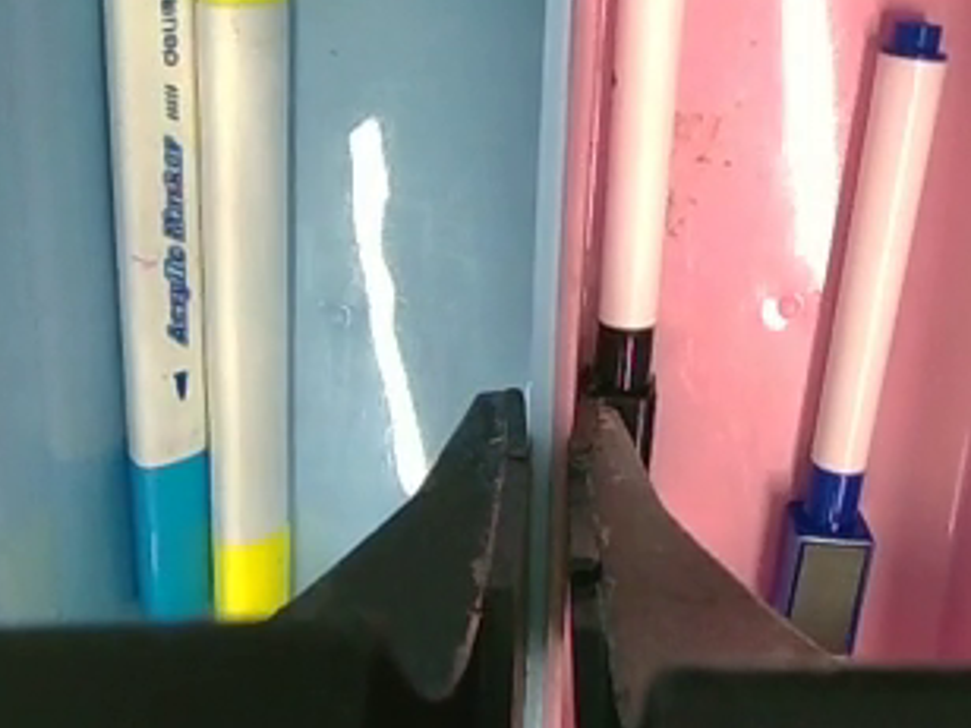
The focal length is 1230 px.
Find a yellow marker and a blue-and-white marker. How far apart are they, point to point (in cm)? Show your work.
Yellow marker: pixel (244, 288), depth ≈ 18.6 cm
Blue-and-white marker: pixel (149, 225), depth ≈ 17.9 cm
Difference across the image ≈ 1.5 cm
Depth difference = 18.6 − 17.9 = 0.7 cm
Distance = √(difference across the image² + depth difference²) = √(1.5² + 0.7²) = 1.7 cm
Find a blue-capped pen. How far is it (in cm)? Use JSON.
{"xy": [871, 288], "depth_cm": 18.5}
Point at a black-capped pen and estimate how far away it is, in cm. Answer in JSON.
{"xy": [641, 99], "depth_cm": 17.3}
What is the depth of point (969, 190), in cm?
18.6
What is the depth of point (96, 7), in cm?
17.3
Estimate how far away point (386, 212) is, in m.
0.190
